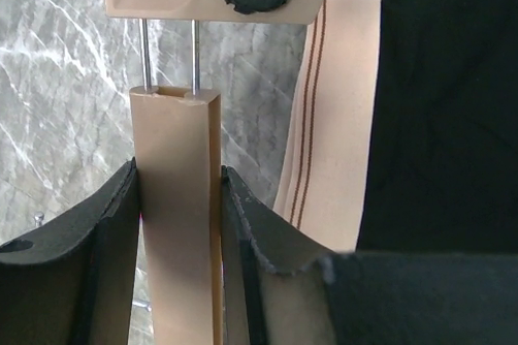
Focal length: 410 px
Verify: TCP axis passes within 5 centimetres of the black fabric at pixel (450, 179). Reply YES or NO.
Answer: NO
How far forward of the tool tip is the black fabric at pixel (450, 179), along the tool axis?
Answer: 1.1 centimetres
